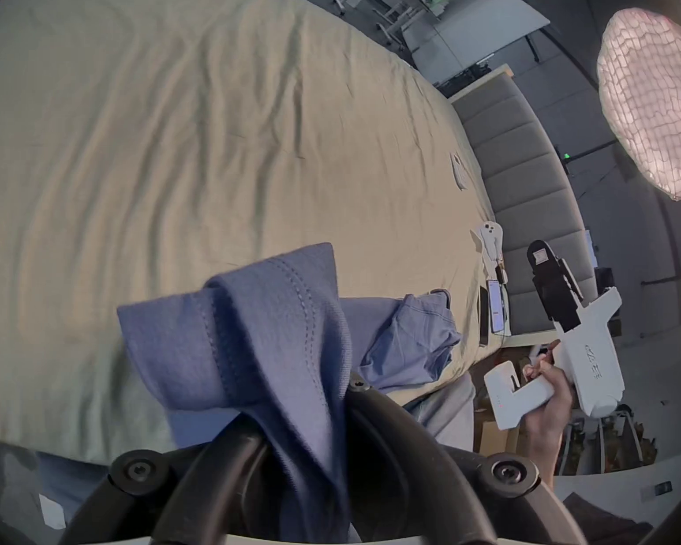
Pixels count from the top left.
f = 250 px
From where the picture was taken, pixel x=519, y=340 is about 29.6 inches away.
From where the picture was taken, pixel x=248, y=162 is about 10.7 inches away.
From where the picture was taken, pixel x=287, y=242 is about 11.3 inches away.
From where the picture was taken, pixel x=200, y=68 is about 9.4 inches away.
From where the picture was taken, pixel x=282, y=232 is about 11.2 inches away.
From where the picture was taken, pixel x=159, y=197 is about 7.8 inches away.
